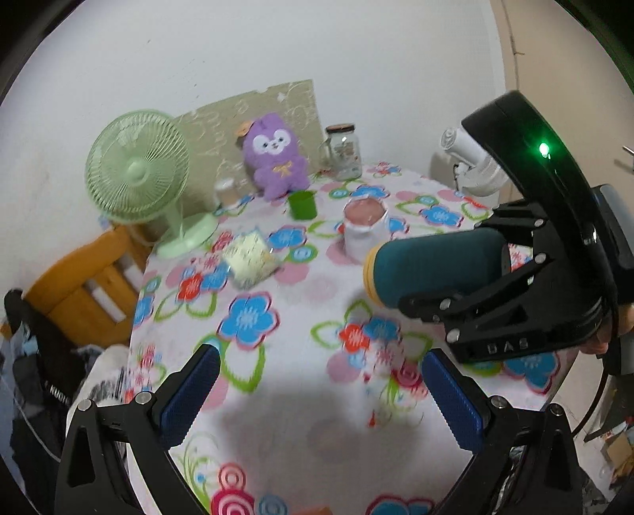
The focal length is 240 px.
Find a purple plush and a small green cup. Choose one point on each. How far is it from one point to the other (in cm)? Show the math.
Purple plush: pixel (269, 145), depth ≈ 50.6 cm
Small green cup: pixel (302, 206), depth ≈ 43.9 cm
Gap in the image plane ≈ 19.8 cm
Depth gap = 50.6 - 43.9 = 6.7 cm
Distance = √(gap in the image plane² + depth gap²) = √(19.8² + 6.7²) = 20.9 cm
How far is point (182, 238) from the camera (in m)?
0.476
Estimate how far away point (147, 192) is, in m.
0.339
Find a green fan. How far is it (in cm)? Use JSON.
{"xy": [137, 165], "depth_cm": 29.4}
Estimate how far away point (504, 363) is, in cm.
18.7
